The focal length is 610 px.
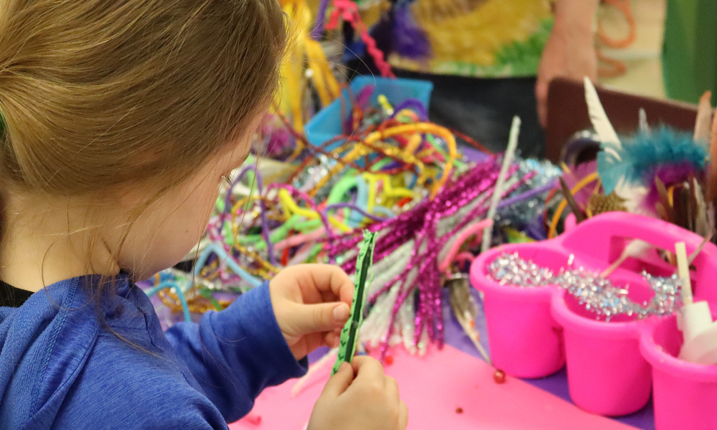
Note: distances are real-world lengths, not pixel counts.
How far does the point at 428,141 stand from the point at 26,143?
61 centimetres

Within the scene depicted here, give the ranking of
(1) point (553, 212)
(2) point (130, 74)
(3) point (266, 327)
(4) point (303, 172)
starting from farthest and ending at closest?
(4) point (303, 172) > (1) point (553, 212) > (3) point (266, 327) > (2) point (130, 74)

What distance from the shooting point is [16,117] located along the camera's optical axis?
27 cm

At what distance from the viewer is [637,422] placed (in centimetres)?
46

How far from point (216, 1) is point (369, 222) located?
0.44 metres

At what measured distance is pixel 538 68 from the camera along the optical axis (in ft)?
2.76

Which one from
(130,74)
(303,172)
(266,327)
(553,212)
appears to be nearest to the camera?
(130,74)

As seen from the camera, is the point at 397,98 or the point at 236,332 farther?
the point at 397,98

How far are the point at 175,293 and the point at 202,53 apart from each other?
1.27 feet

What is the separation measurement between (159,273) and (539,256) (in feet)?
1.25

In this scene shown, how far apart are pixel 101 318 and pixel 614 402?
37 cm

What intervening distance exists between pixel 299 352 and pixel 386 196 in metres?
0.30

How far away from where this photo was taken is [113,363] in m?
0.31

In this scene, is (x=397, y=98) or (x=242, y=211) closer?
(x=242, y=211)

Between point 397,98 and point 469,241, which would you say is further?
point 397,98

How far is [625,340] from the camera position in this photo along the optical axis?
0.43 meters

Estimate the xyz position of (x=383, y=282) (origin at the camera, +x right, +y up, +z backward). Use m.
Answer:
(0.03, -0.07, -0.62)

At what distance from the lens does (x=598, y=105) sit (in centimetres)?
56

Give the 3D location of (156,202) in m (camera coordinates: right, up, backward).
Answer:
(-0.10, 0.01, -0.31)

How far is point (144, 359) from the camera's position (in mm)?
324

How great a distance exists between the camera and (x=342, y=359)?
16.1 inches

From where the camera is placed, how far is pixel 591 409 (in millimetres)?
475

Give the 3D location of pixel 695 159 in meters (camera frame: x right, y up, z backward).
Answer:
(0.27, 0.04, -0.48)
